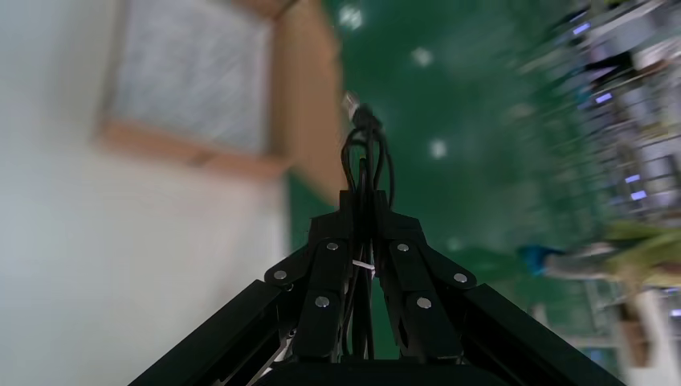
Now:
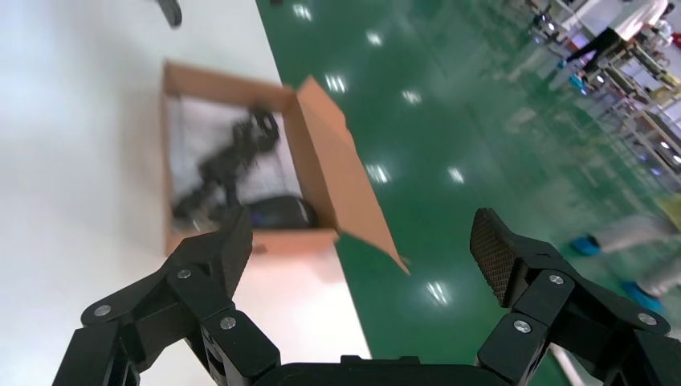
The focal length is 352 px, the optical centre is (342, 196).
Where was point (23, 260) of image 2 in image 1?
out of view
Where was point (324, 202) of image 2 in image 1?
[284, 129]
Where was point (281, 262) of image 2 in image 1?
[220, 177]
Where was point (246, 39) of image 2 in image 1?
out of view
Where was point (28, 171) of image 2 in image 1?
out of view
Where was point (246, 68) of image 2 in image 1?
out of view
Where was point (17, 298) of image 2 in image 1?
out of view
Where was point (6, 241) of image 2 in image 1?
out of view
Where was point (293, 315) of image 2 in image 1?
[217, 233]
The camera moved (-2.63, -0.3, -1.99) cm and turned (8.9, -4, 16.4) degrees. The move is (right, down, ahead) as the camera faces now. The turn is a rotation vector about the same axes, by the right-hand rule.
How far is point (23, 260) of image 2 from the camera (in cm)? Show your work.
Match in image 1: out of view, so can't triangulate
Depth ≈ 28.8 cm
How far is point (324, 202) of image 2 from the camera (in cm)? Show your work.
Match in image 1: (284, 129)
Lens distortion: small
Without the rotation = (284, 129) rotated by (-8.9, 4, -16.4) degrees = (301, 199)
Shift in x = 301 - 324 = -23 px
Pixels from centre = 301 - 342 = -41 px
Depth = (focal length * move right - pixels from centre * move ahead) / shift = (352 * (-2.63) - (-41) * (-1.99)) / (-23) = (-925.76 - 81.59) / (-23) = -1007.35 / (-23) = 43.8 cm
